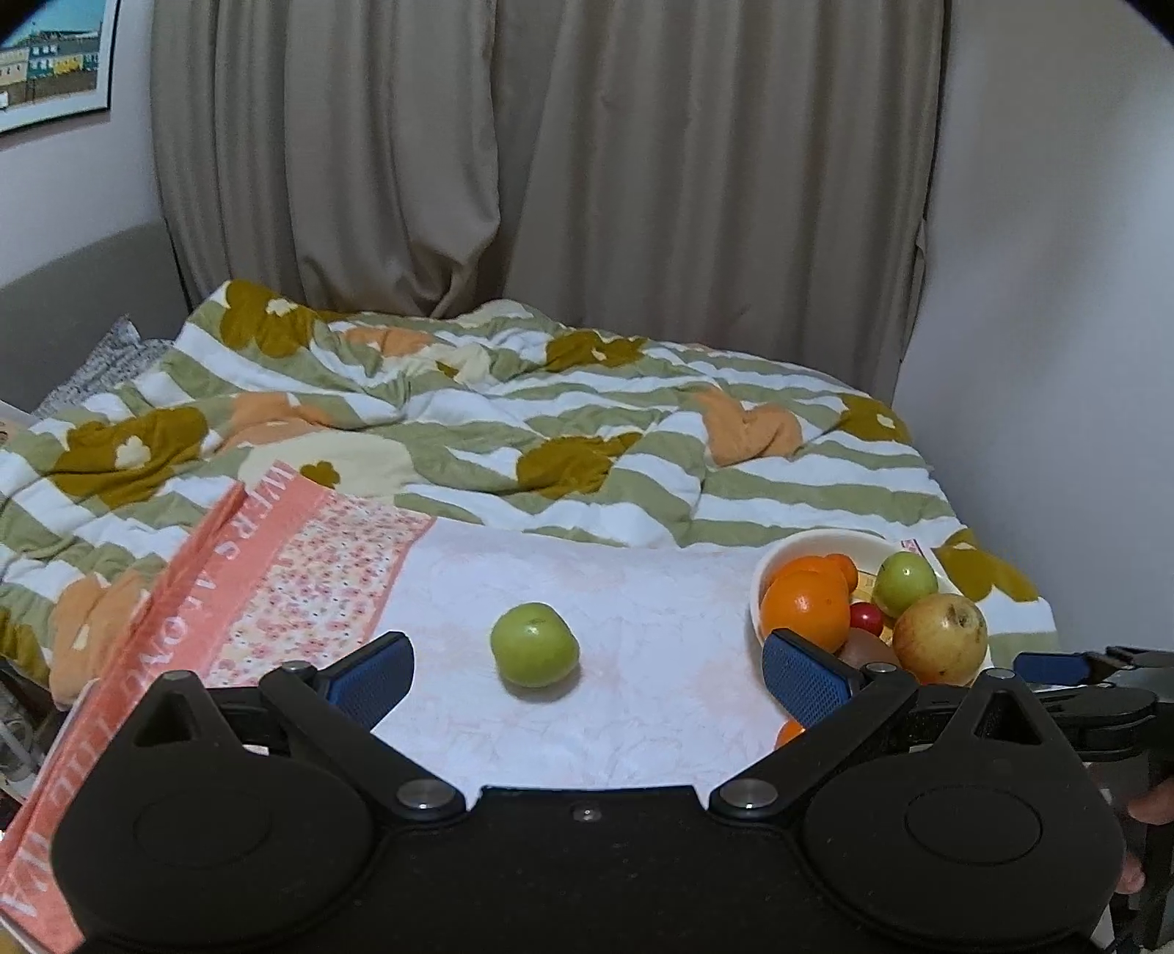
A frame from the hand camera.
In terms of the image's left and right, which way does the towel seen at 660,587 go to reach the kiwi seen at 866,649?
Right.
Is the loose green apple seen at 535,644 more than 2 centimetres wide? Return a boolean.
True
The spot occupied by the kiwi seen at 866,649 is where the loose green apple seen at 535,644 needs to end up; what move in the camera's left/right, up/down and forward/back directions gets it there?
Right by 20.8 centimetres, down by 1.1 centimetres, forward by 0.2 centimetres.
